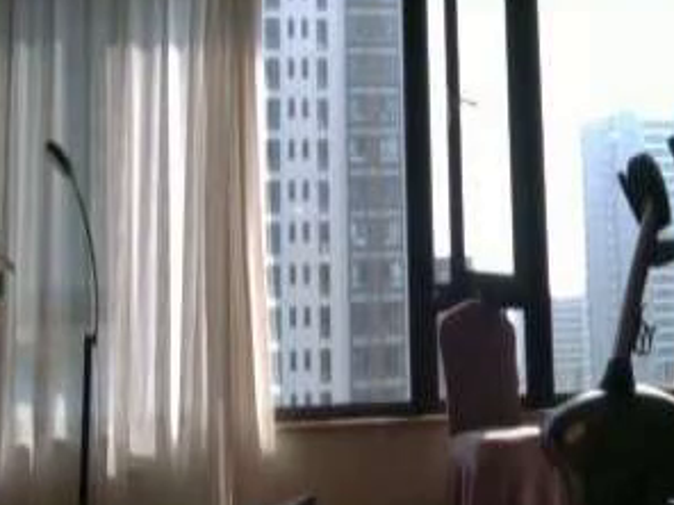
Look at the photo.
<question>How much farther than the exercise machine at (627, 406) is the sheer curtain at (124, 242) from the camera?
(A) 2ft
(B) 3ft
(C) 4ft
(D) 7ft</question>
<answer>B</answer>
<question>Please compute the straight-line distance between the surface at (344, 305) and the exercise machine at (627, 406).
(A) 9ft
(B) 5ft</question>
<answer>B</answer>
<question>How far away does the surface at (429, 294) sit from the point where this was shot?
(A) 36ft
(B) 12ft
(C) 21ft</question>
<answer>B</answer>
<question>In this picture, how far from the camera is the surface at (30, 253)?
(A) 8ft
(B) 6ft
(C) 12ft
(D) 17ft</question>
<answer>C</answer>
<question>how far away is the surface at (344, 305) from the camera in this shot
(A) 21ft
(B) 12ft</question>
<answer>B</answer>
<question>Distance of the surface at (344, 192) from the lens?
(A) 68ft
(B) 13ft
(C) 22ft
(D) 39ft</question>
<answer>B</answer>
